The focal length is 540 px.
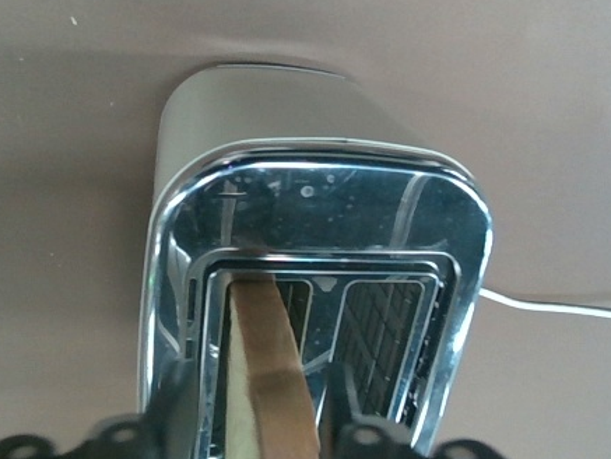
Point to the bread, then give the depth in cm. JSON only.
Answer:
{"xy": [267, 405], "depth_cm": 18.2}

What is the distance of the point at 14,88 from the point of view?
1.107 ft

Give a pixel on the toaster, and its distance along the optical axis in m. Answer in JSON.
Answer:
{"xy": [309, 223], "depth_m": 0.218}

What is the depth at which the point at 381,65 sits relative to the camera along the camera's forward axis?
15.04 inches

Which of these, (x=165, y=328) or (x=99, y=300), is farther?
(x=99, y=300)

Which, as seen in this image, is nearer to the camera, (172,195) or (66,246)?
(172,195)

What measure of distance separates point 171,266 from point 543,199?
363 millimetres

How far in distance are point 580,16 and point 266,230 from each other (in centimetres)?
32.9

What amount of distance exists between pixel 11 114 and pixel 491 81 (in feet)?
1.12

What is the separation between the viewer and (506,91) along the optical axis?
0.41 metres

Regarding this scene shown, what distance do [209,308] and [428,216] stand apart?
10.0 cm

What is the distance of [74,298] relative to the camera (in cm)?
41.5

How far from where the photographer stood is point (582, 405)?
0.61m

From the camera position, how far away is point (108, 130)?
1.189 ft

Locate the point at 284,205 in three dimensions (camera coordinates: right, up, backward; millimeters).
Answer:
(-8, 10, -213)

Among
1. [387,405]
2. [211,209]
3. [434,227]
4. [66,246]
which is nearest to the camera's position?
[211,209]

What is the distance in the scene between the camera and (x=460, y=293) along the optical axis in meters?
0.25

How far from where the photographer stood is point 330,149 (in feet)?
0.71

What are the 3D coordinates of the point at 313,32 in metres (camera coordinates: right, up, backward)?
(0.006, 0.134, -0.362)
